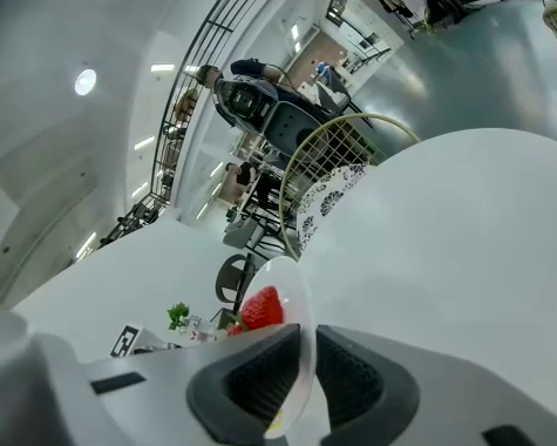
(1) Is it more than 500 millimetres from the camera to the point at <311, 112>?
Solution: Yep
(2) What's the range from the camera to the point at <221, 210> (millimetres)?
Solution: About 5601 millimetres from the camera.
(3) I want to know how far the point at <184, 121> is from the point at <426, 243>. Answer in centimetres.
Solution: 569.4 centimetres
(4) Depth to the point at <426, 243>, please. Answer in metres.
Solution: It's about 0.146 metres away.
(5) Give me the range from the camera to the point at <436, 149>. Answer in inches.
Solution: 7.1 inches or so.
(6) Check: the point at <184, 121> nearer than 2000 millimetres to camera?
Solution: Nope
